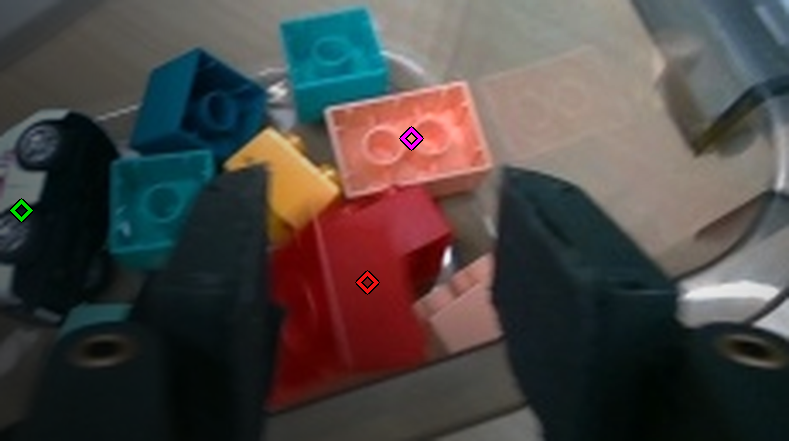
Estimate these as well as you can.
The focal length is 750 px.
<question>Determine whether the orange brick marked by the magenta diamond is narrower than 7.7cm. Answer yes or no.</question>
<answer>yes</answer>
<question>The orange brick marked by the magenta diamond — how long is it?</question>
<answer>The length of the orange brick marked by the magenta diamond is about 4.9cm.</answer>
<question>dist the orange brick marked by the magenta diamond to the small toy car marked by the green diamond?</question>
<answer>As the crow flies, the orange brick marked by the magenta diamond to the small toy car marked by the green diamond is 12.0cm.</answer>
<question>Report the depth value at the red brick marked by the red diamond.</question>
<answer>The photo places the red brick marked by the red diamond at a depth of 20.7cm.</answer>
